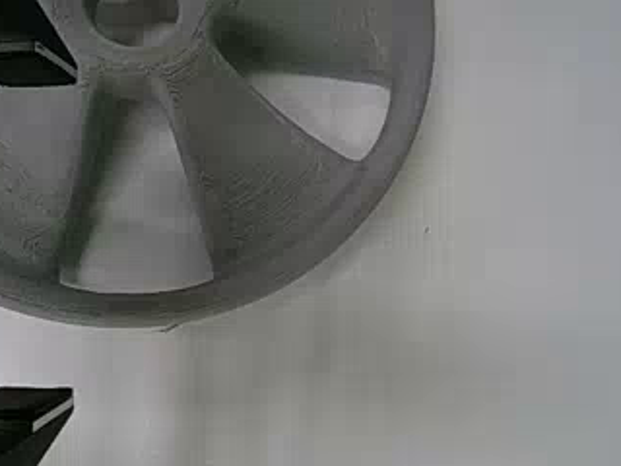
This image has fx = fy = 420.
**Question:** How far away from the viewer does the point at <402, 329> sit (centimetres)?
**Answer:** 25.2

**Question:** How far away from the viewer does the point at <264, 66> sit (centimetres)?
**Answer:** 23.7

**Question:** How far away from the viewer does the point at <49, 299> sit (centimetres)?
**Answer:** 16.7

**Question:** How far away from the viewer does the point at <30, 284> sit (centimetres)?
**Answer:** 17.0

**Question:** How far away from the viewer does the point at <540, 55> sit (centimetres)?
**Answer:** 28.1

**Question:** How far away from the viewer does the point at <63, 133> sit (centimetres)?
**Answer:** 18.7

